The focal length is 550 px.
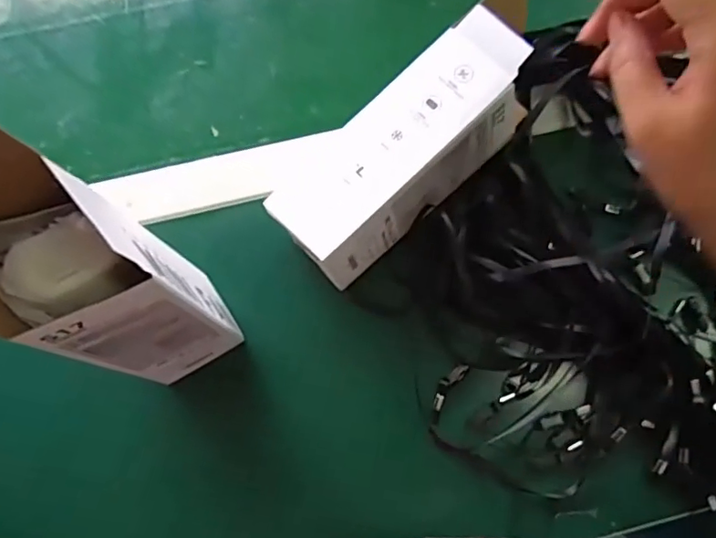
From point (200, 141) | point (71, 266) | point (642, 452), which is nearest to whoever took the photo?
point (71, 266)

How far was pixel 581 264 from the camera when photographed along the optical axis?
371 mm

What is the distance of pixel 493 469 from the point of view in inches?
14.44

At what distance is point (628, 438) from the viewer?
1.188ft

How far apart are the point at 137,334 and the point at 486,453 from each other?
238 millimetres

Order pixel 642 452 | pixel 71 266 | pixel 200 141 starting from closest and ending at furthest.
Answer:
1. pixel 71 266
2. pixel 642 452
3. pixel 200 141

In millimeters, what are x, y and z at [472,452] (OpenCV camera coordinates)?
(80, 128, 369)

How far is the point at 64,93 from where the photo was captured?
46.4 cm

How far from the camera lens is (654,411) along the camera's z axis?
0.36 meters

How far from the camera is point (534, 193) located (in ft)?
1.34

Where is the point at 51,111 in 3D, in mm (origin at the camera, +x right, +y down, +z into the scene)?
(-241, -123, 460)

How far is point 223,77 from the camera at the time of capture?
458mm

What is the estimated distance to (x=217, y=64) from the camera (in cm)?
46.0

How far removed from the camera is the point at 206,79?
45.8 centimetres

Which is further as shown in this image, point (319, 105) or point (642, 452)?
point (319, 105)

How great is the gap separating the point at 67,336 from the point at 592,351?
12.36 inches

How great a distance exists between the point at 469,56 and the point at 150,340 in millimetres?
266

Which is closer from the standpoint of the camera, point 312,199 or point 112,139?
point 312,199

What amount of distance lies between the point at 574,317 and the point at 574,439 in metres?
0.09

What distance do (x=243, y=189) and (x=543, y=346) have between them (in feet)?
0.79

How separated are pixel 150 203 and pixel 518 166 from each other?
0.28 meters

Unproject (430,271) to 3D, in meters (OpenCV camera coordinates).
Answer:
(0.053, 0.002, 0.396)

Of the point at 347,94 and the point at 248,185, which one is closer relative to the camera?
the point at 248,185
